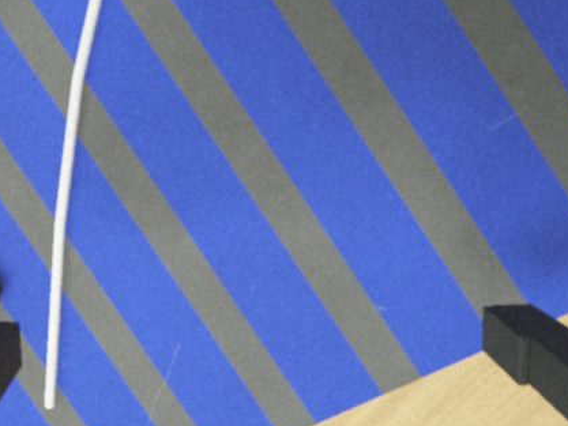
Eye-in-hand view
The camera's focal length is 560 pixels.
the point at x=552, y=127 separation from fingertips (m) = 0.090
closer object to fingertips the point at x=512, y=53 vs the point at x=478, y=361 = point at x=478, y=361
